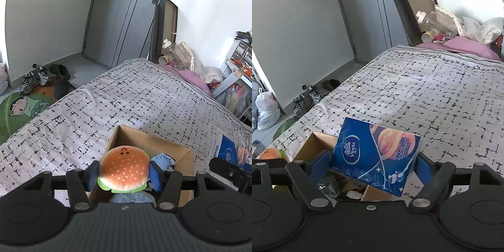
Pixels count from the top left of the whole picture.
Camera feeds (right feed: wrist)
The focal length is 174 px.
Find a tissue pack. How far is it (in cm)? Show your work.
Location: (376, 154)
Endpoints: (365, 183), (384, 127)
Size in pixels = √((384 - 365)² + (183 - 127)²) = 59 px
Physical size ≈ 4.4 cm
Depth = focal length × physical size / size in pixels = 174 × 4.4 / 59 = 13.0 cm
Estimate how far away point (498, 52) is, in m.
0.628
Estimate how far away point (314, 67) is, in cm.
147.2
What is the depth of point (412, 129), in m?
0.371
